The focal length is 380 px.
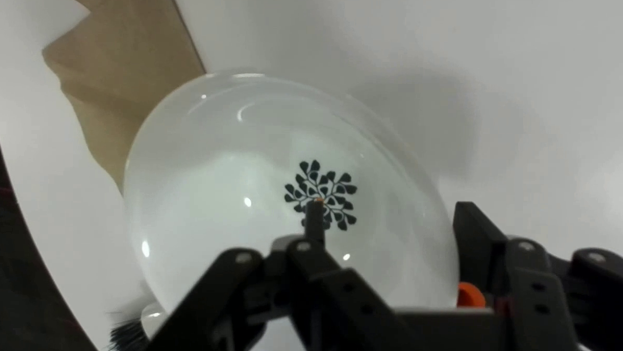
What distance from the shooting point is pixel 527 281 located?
9.6cm

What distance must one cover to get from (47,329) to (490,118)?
2.186 metres

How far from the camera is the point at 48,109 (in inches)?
9.76

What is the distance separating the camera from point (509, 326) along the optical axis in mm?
84

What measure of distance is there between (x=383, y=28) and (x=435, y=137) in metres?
0.052

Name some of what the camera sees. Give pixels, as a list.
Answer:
- bowl (210,201)

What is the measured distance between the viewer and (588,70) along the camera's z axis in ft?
0.471

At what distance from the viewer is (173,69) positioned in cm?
20.2

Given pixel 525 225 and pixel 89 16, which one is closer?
pixel 525 225

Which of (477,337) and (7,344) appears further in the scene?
(7,344)

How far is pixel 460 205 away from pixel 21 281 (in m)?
2.084

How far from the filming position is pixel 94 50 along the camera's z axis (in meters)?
0.217

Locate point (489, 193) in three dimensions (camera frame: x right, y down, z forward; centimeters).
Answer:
(8.1, 0.8, 17.2)

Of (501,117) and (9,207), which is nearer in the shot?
(501,117)

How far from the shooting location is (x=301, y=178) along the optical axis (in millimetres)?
186

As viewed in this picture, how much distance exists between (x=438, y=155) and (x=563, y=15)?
69 mm

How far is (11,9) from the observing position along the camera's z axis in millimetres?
229

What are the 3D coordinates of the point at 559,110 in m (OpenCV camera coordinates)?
(0.099, -0.026, 0.151)
